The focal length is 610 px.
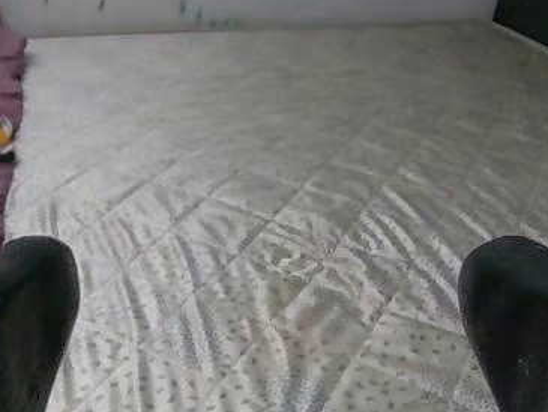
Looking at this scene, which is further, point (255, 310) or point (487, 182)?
point (487, 182)

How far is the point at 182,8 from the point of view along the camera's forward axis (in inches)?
54.69

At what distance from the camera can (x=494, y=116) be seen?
1.137 metres

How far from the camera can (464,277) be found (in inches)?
4.12

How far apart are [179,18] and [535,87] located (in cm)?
77.4

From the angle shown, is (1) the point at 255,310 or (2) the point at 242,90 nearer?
(1) the point at 255,310

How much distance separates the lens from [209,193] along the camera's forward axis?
831mm

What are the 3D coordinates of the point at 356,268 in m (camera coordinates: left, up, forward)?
(-0.096, -0.074, 0.722)

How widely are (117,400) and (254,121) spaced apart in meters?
0.601

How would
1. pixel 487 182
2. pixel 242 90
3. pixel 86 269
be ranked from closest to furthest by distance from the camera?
pixel 86 269 → pixel 487 182 → pixel 242 90

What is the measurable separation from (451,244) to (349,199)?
0.486 ft

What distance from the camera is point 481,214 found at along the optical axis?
2.786 ft

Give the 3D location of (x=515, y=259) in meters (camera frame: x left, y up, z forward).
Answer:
(-0.035, -0.008, 0.092)

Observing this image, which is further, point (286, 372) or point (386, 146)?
point (386, 146)

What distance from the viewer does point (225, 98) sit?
109.9 centimetres

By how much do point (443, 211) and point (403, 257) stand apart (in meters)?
0.136

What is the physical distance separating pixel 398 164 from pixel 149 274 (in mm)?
446

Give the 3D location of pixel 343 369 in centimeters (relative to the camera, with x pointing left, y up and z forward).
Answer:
(-6.6, -15.7, 58.6)

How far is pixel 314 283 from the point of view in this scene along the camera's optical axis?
691 mm

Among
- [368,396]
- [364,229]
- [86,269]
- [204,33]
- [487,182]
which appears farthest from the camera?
[204,33]

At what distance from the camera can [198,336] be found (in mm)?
604

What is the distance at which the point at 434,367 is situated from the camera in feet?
1.967

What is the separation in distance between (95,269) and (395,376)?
34.1 centimetres
